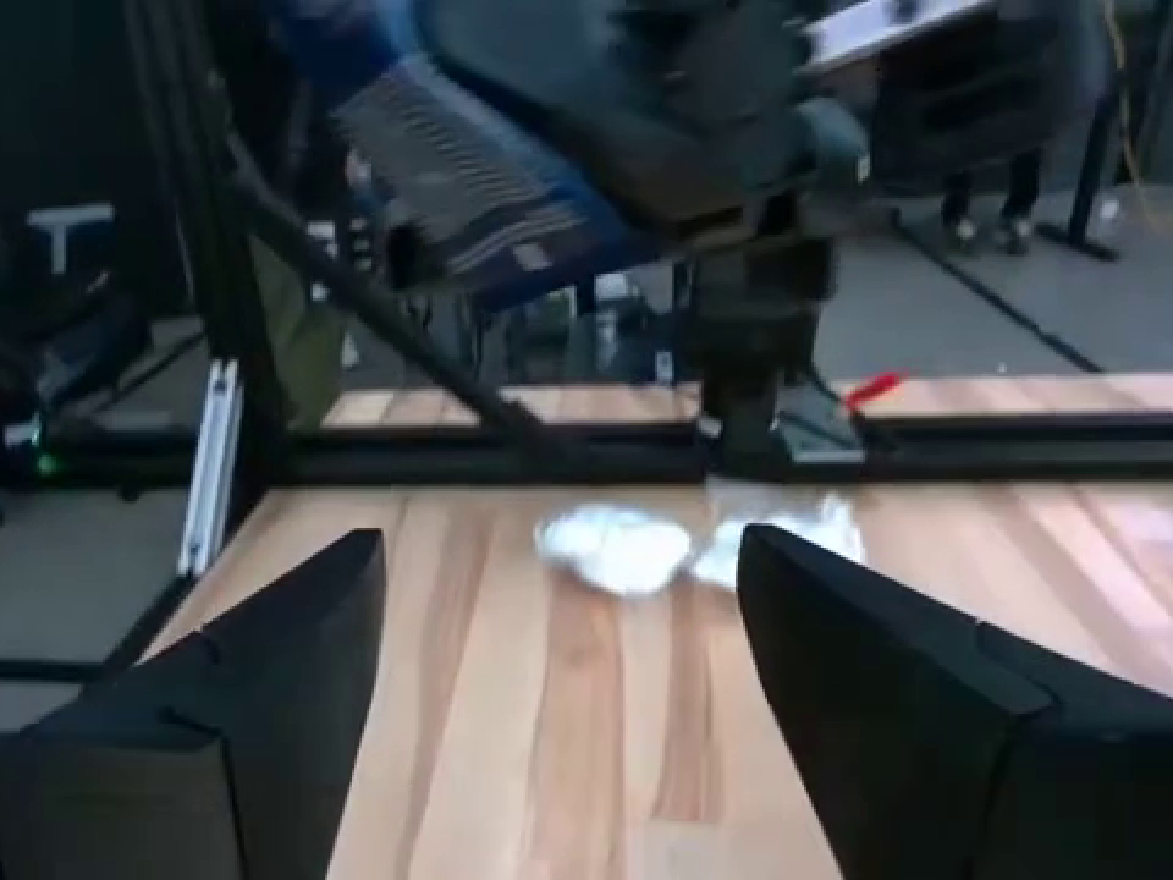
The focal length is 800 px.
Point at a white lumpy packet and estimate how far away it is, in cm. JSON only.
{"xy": [619, 546], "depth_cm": 47.4}
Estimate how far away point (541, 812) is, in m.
0.34
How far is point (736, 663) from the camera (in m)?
0.41
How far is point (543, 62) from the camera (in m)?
0.14
